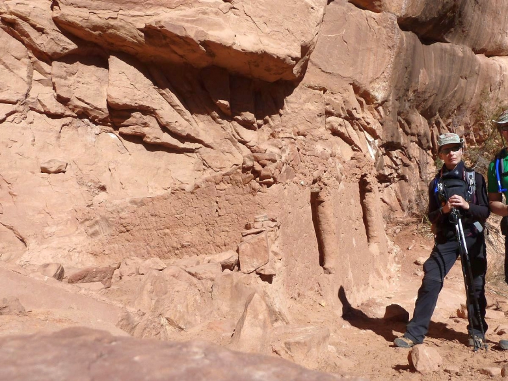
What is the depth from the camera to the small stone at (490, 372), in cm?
311.9
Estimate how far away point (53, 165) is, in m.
4.73
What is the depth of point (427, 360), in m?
3.25
